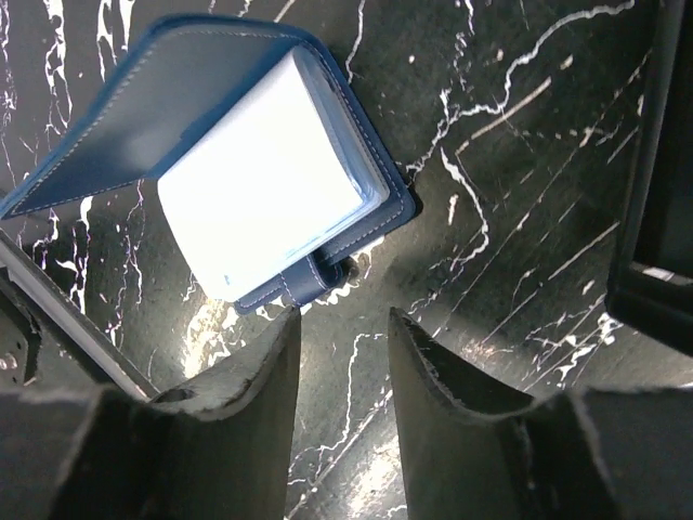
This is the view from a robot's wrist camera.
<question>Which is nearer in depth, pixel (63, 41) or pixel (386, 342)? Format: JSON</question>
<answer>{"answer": "pixel (386, 342)"}</answer>
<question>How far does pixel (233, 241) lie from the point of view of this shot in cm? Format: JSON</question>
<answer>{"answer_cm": 17.7}</answer>
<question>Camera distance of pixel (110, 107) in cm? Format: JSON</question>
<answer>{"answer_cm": 11.1}</answer>
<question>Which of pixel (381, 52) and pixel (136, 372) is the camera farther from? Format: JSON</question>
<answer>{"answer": "pixel (136, 372)"}</answer>
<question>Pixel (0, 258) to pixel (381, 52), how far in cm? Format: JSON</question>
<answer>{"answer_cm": 33.9}</answer>
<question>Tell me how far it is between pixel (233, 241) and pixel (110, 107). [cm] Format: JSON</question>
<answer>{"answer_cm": 7.5}</answer>
